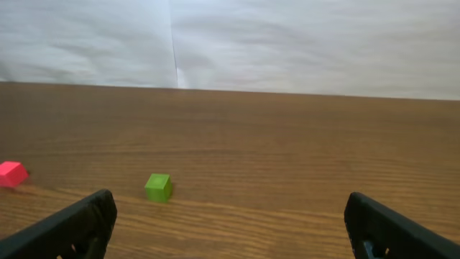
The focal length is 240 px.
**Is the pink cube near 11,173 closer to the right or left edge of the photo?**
Left.

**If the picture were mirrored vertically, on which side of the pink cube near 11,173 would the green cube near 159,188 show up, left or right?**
Right.

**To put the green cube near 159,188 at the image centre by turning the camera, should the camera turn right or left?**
Left.

